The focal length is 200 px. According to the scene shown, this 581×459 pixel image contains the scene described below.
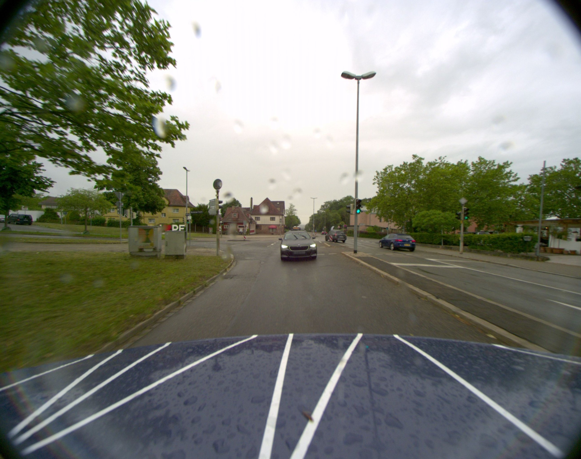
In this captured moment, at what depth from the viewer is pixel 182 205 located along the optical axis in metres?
51.8

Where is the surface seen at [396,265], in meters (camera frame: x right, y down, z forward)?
(4.97, 1.61, 9.69)

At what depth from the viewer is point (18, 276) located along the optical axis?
541 centimetres

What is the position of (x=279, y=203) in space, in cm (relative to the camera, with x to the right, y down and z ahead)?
(-429, -984, 7108)

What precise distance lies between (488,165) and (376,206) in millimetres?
14752

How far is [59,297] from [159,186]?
44.3m

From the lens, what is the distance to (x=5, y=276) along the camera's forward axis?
530 cm

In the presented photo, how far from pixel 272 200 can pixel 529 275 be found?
221ft

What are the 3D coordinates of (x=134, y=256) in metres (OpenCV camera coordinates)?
(-6.68, 1.04, 8.69)

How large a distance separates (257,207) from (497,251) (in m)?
56.2

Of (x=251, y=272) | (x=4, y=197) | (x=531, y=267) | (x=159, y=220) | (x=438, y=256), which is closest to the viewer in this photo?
(x=251, y=272)

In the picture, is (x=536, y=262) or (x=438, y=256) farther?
(x=438, y=256)

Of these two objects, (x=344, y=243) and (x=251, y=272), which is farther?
(x=344, y=243)

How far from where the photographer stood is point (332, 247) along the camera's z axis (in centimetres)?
1780

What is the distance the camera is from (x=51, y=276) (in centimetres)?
553

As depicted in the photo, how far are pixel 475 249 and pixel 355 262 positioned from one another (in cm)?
1197

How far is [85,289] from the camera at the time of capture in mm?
4991

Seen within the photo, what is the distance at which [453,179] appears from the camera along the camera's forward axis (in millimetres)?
23948

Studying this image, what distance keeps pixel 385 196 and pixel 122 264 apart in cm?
2682

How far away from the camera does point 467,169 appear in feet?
91.0

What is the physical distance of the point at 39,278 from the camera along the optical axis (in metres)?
5.38

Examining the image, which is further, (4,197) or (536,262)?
(4,197)

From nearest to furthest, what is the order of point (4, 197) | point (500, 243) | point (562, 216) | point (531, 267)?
point (531, 267) < point (500, 243) < point (4, 197) < point (562, 216)
